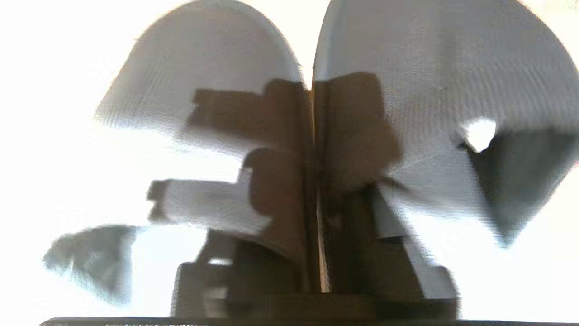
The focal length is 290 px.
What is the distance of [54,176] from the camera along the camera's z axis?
0.172 m

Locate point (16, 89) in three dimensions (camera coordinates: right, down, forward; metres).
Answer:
(-0.162, -0.043, 0.171)

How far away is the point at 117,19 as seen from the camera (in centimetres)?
17.0

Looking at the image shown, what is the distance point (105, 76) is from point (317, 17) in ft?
0.425

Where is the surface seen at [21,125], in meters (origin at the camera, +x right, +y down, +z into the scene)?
(-0.159, -0.023, 0.171)

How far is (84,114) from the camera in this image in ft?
0.562

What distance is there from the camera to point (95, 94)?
0.562 ft

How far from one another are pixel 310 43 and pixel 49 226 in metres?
0.190

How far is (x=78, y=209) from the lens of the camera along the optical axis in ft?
0.569

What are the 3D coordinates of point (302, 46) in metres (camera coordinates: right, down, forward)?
(0.007, -0.067, 0.168)

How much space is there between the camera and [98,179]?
0.172 meters

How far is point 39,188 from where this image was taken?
0.172 meters

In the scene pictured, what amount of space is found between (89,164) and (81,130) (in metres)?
0.020

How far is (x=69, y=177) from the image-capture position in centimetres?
17.3

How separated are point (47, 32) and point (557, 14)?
0.299m

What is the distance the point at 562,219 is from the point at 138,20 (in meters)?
0.276

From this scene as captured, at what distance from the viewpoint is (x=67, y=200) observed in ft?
0.567
